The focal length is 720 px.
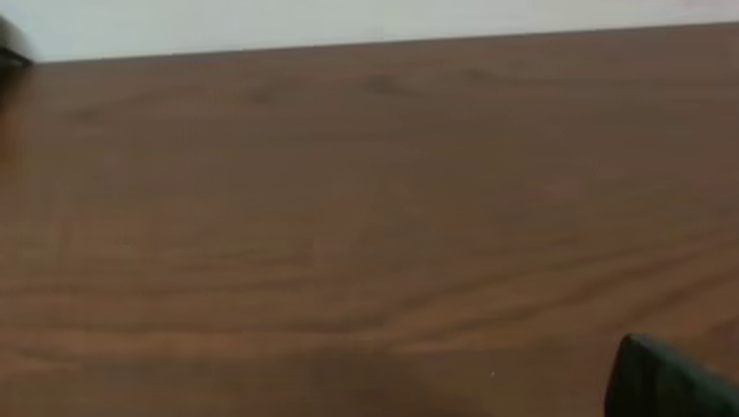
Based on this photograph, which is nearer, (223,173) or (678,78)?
(223,173)

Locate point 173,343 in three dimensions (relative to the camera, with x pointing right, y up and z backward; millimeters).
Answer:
(-89, -61, -318)

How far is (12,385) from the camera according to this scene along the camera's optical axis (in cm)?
29.3

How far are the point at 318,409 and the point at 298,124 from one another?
0.23m

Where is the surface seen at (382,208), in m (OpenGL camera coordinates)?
(0.005, 0.001, -0.408)

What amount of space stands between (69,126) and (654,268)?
1.202ft

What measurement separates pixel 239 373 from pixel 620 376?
228 mm

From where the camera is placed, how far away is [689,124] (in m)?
0.49

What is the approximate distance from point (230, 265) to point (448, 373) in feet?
0.39

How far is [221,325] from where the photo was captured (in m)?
0.33

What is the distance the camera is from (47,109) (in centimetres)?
49.1

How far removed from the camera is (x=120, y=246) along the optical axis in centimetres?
37.1

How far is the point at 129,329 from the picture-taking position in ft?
1.06

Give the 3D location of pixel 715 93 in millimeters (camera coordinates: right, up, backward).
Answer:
(231, 80, -530)

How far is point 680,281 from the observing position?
37.0cm

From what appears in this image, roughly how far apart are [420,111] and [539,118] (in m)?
0.08

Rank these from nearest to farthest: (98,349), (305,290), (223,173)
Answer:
(98,349) → (305,290) → (223,173)

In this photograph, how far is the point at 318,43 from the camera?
588mm

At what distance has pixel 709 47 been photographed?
1.947 feet

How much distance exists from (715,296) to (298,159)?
226mm

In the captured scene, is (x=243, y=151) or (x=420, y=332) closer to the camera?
(x=420, y=332)

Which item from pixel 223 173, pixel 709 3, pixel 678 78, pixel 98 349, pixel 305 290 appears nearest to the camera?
pixel 98 349
